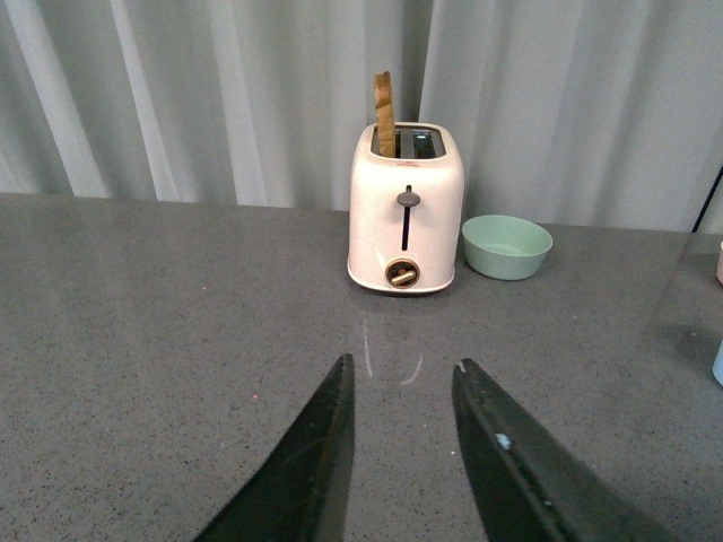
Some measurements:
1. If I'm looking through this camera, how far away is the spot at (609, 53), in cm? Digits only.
61.7
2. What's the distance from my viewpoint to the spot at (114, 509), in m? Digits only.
0.323
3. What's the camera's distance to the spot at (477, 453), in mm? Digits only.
85
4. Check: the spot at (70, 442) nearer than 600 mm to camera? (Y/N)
Y
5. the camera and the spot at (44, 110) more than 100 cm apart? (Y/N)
N
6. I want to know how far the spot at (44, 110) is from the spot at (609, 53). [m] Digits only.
0.866
